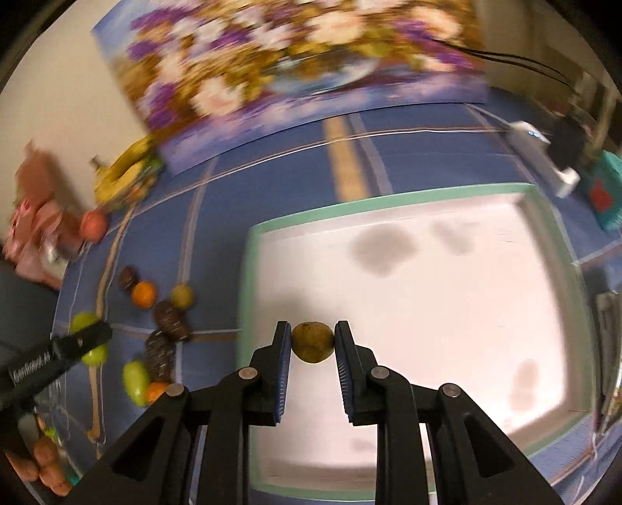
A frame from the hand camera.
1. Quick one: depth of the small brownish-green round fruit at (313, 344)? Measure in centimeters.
Roughly 11.4 centimeters.
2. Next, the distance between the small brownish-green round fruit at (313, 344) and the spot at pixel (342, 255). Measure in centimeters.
Roughly 11.0 centimeters.
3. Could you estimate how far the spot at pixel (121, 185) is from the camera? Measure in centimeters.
34.7 centimeters.
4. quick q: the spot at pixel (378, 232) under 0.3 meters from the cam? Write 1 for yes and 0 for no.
1
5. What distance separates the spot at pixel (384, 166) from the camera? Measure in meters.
Close to 0.236 meters.
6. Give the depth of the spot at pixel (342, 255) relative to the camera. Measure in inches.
The depth is 8.3 inches.
